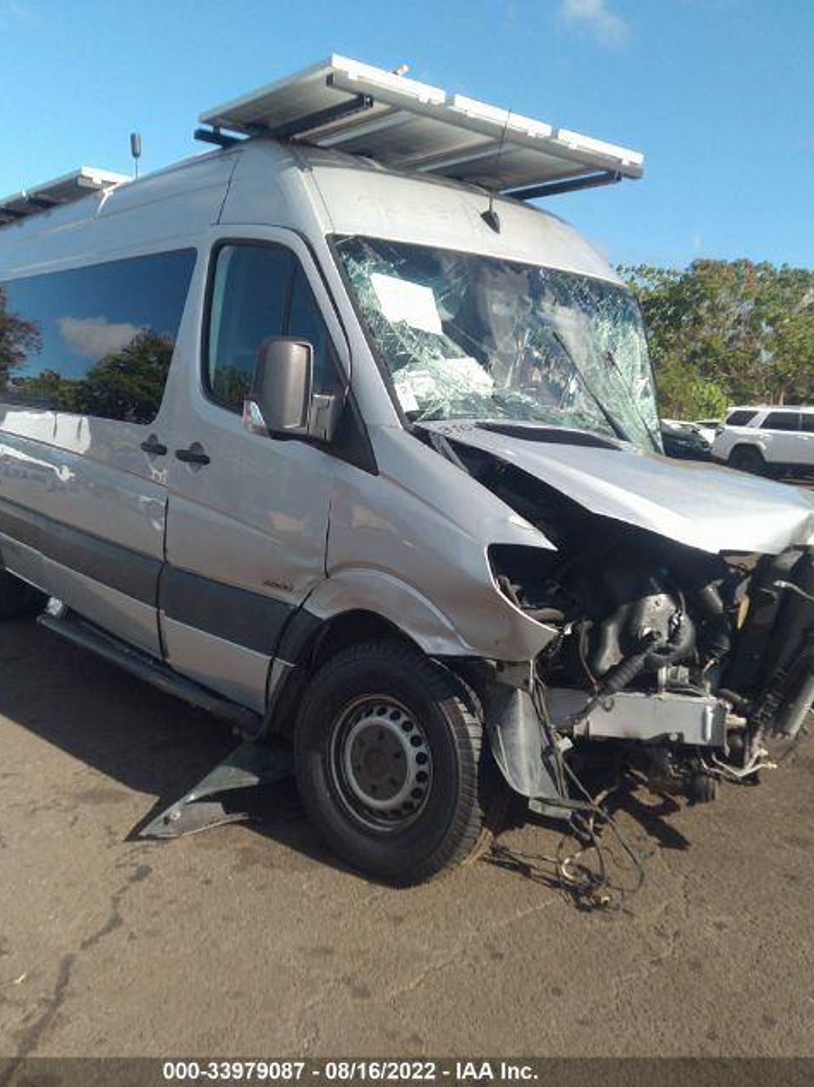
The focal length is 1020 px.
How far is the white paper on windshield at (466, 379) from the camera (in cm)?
414.5
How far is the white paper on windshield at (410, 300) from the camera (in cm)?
409.4
